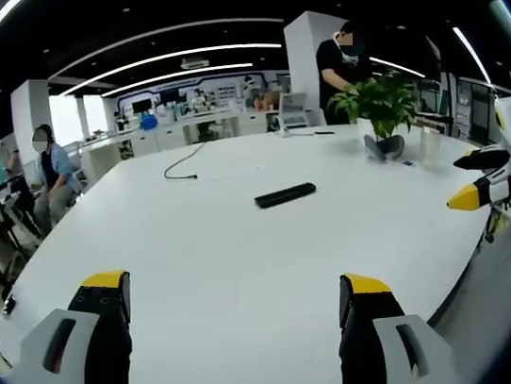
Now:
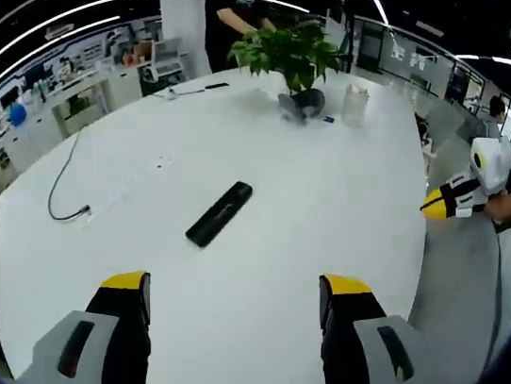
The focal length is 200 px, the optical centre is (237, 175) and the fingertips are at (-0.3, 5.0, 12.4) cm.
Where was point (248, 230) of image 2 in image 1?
[301, 209]
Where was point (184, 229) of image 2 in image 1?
[255, 196]
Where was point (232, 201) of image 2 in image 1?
[298, 190]
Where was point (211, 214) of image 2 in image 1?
[278, 194]
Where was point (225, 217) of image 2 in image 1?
[289, 198]
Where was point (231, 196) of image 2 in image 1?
[298, 188]
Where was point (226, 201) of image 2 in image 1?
[294, 190]
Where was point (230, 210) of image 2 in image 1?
[294, 195]
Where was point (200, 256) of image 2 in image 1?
[259, 213]
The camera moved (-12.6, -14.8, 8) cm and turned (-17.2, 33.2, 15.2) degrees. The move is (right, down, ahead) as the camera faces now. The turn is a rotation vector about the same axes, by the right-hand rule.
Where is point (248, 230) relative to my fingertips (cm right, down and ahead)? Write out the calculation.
In image 1: (301, 209)
Lens distortion: small
Without the rotation = (301, 209) rotated by (17.2, -33.2, -15.2) degrees = (181, 145)
Shift in y = 145 - 230 = -85 px
Pixels from centre = 145 - 175 = -30 px
Depth = (focal length * move down - pixels from centre * move ahead) / shift = (200 * (-14.8) - (-30) * 8) / (-85) = (-2960 - (-240)) / (-85) = -2720 / (-85) = 32.0 cm
Right of the camera ≈ 1.8 cm
Down from the camera ≈ 9.0 cm
Offset = (right, down, depth) - fingertips = (1.8, 9.0, 32.0) - (-0.3, 5.0, 12.4) = (2.1, 4.0, 19.6) cm
Between the fingers? no
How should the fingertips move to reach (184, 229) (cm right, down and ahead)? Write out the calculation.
In image 1: (255, 196)
Lens distortion: small
Without the rotation = (255, 196) rotated by (17.2, -33.2, -15.2) degrees = (127, 144)
Shift in y = 144 - 229 = -85 px
Pixels from centre = 144 - 175 = -31 px
Depth = (focal length * move down - pixels from centre * move ahead) / shift = (200 * (-14.8) - (-31) * 8) / (-85) = (-2960 - (-248)) / (-85) = -2712 / (-85) = 31.9 cm
Right of the camera ≈ -8.9 cm
Down from the camera ≈ 9.1 cm
Offset = (right, down, depth) - fingertips = (-8.9, 9.1, 31.9) - (-0.3, 5.0, 12.4) = (-8.6, 4.1, 19.5) cm
Between the fingers? no
